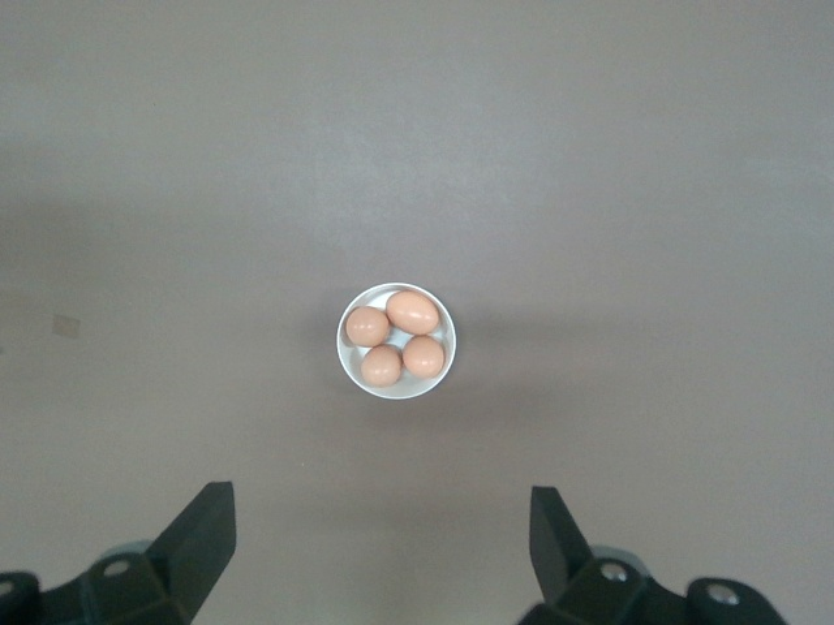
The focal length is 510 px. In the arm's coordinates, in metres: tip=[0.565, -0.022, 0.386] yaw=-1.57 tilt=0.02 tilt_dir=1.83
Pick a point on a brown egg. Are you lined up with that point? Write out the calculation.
Brown egg: at (424, 357)
Where the gripper would land: (412, 331)
Gap right in the picture ≈ 0.011 m
Gap up in the picture ≈ -0.024 m
Picture right, in the arm's axes = (cos(yaw), sin(yaw)) = (cos(-1.57), sin(-1.57)) = (0.001, -1.000)
Picture up, in the arm's axes = (-sin(yaw), cos(yaw)) = (1.000, 0.001)
Move = gap right × picture right + gap up × picture up = 0.011 × (0.001, -1.000) + (-0.024) × (1.000, 0.001) = (-0.024, -0.011) m
Goal = tip + move = (0.565, -0.022) + (-0.024, -0.011) = (0.541, -0.033) m
Distance to move = √((-0.024)² + (-0.011)²) = 0.026 m
Lined up (within 0.02 m)? 0.026 ≥ 0.02, so no
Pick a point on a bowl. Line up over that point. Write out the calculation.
Bowl: at (409, 387)
Where the gripper would land: (412, 331)
Gap right in the picture ≈ -0.004 m
Gap up in the picture ≈ -0.057 m
Picture right, in the arm's axes = (cos(yaw), sin(yaw)) = (cos(-1.57), sin(-1.57)) = (0.001, -1.000)
Picture up, in the arm's axes = (-sin(yaw), cos(yaw)) = (1.000, 0.001)
Move = gap right × picture right + gap up × picture up = -0.004 × (0.001, -1.000) + (-0.057) × (1.000, 0.001) = (-0.057, 0.004) m
Goal = tip + move = (0.565, -0.022) + (-0.057, 0.004) = (0.508, -0.018) m
Distance to move = √((-0.057)² + 0.004²) = 0.057 m
Already lined up (within 0.02 m)? 0.057 ≥ 0.02, so no
